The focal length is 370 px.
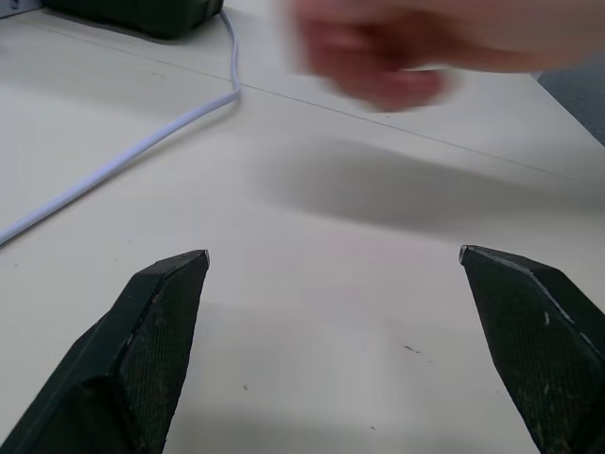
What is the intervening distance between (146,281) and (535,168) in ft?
1.029

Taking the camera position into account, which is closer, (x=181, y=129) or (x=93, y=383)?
(x=93, y=383)

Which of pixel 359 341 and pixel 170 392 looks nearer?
pixel 170 392

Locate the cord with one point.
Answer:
[122,157]

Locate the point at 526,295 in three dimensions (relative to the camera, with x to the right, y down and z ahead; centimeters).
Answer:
(4.6, 1.4, 7.4)

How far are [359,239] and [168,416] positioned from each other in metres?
0.123

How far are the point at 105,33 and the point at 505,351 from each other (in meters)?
0.342

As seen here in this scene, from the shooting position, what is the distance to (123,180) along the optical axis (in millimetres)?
169

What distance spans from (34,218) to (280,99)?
0.180 meters

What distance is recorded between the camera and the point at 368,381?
0.120 metres

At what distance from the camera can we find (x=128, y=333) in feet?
0.204

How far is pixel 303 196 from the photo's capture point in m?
0.194

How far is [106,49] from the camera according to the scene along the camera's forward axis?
0.272 metres

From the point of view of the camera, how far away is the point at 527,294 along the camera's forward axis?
0.241 feet

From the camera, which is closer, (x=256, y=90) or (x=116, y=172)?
(x=116, y=172)

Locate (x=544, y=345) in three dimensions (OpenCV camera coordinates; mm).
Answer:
(46, 22, 68)

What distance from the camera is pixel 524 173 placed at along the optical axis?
0.281 m

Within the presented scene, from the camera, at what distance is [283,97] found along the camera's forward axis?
10.75 inches
